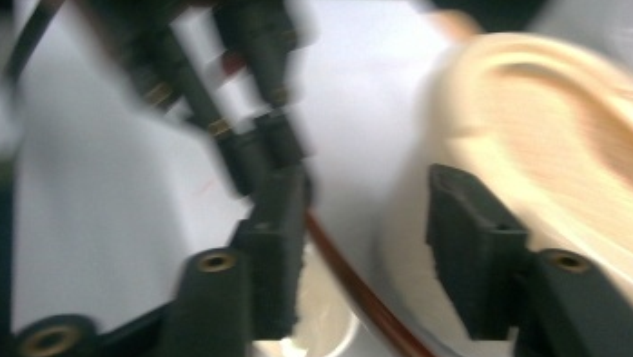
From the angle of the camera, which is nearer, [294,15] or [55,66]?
[294,15]

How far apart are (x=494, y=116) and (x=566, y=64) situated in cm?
8.9

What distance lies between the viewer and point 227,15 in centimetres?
14.3

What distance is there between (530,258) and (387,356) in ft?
0.686

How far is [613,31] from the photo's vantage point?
4.941 ft

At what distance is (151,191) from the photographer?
0.950 ft

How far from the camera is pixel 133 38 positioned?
0.116 meters

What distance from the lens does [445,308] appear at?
0.227 m

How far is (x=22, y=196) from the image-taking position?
26.5 cm

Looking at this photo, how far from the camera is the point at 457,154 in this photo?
17.2cm

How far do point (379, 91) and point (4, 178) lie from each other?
0.337 meters

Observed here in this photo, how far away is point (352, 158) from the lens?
36.1cm

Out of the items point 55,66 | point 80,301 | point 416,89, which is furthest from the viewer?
point 416,89

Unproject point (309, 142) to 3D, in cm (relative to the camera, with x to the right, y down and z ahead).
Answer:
(-0.6, -3.3, 36.0)

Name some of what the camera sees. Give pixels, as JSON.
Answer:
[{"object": "brown handle", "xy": [374, 312]}]

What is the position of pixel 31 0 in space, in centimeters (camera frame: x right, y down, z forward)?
(-26.2, -16.4, 36.9)

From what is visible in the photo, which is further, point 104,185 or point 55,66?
point 55,66

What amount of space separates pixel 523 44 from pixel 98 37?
23.4 centimetres
